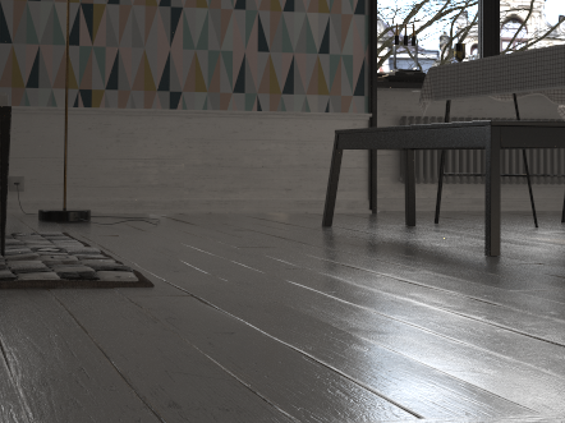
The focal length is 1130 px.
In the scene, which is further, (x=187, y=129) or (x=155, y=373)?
(x=187, y=129)

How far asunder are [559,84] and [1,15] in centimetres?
316

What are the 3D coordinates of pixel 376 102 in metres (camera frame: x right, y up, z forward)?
(0.56, 0.65, 6.82)

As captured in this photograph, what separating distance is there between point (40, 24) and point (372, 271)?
3569mm

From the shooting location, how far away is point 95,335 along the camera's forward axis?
202 centimetres

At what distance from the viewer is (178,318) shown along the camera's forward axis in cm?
225

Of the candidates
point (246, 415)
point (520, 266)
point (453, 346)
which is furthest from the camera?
point (520, 266)

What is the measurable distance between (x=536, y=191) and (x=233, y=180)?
214 centimetres

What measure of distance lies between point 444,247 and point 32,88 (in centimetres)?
293

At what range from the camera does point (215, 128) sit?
6557 mm

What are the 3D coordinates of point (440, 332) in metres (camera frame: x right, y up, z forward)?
(0.29, -0.22, 2.16)

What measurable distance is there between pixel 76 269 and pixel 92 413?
151 cm

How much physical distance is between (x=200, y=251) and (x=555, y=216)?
3375mm

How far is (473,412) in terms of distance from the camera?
58.2 inches

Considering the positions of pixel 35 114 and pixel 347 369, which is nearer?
pixel 347 369

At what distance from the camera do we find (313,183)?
675 cm

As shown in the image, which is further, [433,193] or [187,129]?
[433,193]

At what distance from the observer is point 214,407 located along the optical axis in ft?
4.83

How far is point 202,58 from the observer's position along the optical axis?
257 inches

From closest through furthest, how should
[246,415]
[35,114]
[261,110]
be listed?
[246,415]
[35,114]
[261,110]

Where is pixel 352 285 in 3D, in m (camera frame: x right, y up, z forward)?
(0.17, -0.18, 2.92)

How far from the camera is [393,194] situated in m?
7.22

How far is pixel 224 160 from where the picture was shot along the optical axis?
6582 millimetres
